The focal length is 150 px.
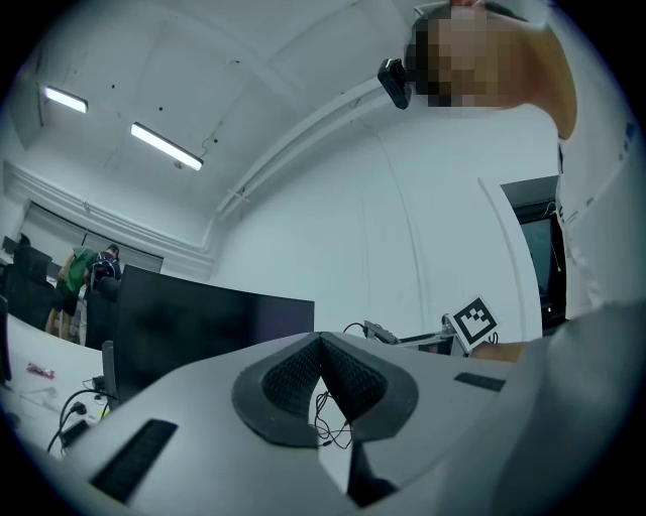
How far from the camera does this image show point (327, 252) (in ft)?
3.887

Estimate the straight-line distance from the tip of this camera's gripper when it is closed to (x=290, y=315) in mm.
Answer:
441

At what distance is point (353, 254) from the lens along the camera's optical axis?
1.034 meters

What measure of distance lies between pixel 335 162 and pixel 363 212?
2.681 ft

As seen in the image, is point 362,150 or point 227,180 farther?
point 227,180

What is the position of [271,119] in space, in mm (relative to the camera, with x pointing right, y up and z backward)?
(-701, 1912, -1612)

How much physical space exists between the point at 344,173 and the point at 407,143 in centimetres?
62.4

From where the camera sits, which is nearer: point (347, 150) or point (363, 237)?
point (363, 237)

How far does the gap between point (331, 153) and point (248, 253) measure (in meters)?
1.724

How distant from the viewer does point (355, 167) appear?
4.199 feet

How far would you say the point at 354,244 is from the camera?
1.052m

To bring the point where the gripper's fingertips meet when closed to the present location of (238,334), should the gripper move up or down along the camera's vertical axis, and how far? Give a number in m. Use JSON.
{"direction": "down", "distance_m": 0.151}

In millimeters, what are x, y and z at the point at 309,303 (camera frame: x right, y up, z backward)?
(-51, -189, -601)

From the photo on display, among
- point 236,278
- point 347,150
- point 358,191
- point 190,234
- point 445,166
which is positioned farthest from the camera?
point 190,234

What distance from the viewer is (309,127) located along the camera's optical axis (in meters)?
1.294

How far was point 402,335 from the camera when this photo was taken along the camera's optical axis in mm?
696

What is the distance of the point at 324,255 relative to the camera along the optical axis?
119.3 cm

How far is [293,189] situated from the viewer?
72.39 inches

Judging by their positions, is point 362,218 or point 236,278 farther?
point 236,278

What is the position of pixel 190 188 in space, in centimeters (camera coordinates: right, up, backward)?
(-275.0, 143.8, -243.4)

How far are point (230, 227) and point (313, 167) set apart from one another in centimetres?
237.2

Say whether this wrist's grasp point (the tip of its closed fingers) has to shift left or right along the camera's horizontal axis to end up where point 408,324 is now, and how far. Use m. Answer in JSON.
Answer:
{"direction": "right", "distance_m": 0.443}

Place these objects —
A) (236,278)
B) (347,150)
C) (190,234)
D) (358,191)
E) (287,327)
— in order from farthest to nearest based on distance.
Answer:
1. (190,234)
2. (236,278)
3. (347,150)
4. (358,191)
5. (287,327)

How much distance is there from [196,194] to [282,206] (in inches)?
92.62

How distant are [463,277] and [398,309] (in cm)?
38.0

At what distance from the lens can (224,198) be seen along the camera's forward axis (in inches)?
91.51

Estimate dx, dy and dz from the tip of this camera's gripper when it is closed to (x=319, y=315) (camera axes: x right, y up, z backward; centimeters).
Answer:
(-2.6, -37.0, -94.6)
